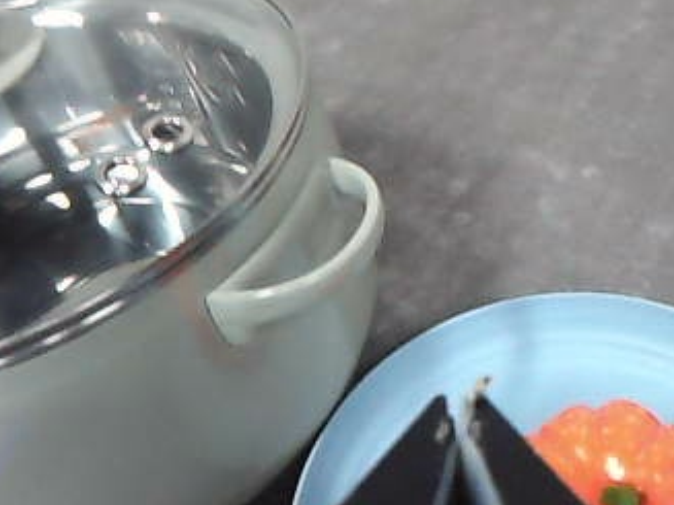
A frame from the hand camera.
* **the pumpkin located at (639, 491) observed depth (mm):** 281
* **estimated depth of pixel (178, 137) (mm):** 434
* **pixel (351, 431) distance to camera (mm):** 368
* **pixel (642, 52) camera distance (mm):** 533
